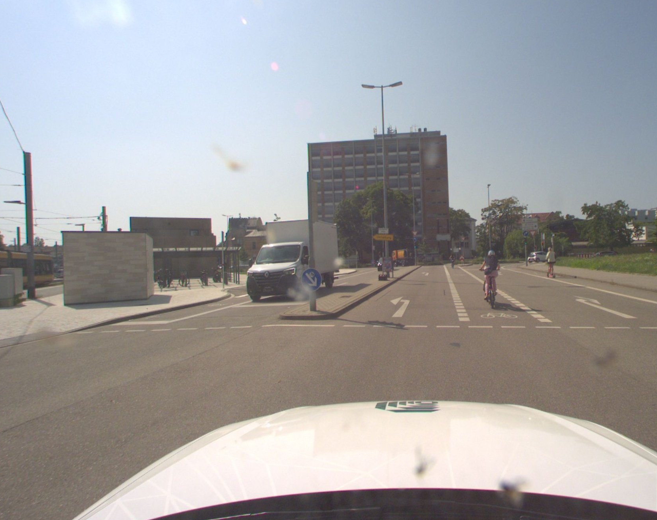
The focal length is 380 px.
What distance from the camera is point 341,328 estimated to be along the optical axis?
827 centimetres

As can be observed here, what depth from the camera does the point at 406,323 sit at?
858 centimetres

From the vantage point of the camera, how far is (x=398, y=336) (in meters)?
7.20

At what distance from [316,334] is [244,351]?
152 cm

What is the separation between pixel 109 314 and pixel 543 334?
12.4 m

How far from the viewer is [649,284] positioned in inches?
549

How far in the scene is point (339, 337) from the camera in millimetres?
7426

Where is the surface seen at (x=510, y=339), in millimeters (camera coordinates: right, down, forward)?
(3234, 1397, 6315)

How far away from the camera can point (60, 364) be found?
6986 mm

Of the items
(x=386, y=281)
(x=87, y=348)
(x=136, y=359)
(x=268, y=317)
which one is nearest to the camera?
(x=136, y=359)

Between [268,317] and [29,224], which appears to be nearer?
[268,317]

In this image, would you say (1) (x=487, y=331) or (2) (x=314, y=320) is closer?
(1) (x=487, y=331)

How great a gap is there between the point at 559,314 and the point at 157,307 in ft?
43.0

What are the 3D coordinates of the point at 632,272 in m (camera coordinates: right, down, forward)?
(17.88, 0.76, 19.60)

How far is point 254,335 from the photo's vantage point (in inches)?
319

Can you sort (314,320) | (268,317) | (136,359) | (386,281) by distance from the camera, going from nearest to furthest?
(136,359), (314,320), (268,317), (386,281)

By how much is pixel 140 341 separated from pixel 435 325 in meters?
5.98

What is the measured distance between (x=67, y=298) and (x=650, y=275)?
96.7 feet

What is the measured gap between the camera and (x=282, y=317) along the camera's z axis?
1002 cm

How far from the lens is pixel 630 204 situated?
65445 millimetres

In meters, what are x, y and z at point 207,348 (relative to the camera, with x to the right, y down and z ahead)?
(-1.99, 1.50, 7.20)

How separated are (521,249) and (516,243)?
8.43 feet

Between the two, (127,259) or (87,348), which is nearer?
(87,348)
